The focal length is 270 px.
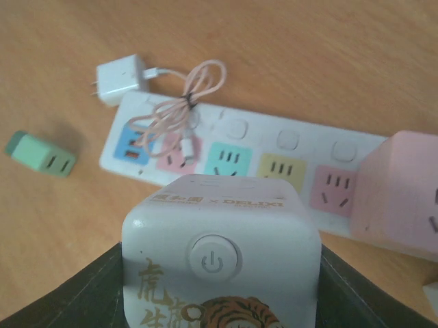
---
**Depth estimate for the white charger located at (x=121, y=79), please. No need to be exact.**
258 mm.

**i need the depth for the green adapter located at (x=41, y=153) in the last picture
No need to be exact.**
239 mm.

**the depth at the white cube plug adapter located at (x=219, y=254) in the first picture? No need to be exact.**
68 mm.

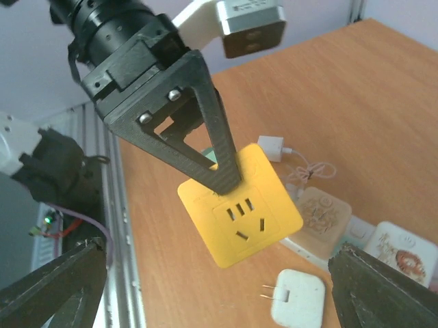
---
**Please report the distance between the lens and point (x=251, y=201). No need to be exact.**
161 mm.

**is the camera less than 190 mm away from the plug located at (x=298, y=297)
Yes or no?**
No.

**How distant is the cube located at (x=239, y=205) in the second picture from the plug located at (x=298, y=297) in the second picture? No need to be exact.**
221 mm.

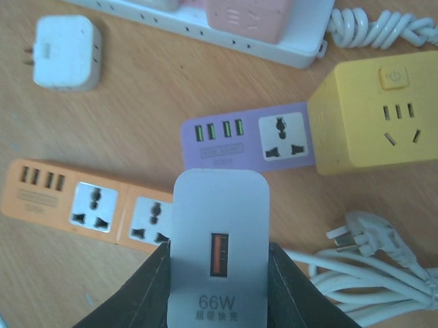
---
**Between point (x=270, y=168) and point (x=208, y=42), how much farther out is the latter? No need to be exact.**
40 mm.

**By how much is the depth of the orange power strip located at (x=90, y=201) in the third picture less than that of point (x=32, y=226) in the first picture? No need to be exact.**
58 mm.

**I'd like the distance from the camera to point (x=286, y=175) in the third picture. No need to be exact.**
231 mm.

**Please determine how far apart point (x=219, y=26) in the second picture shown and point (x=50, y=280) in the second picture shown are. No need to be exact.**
163 mm.

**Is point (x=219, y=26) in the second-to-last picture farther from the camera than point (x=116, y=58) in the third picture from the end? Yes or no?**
No.

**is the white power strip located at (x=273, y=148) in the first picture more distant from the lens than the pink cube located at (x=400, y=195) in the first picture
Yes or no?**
Yes.

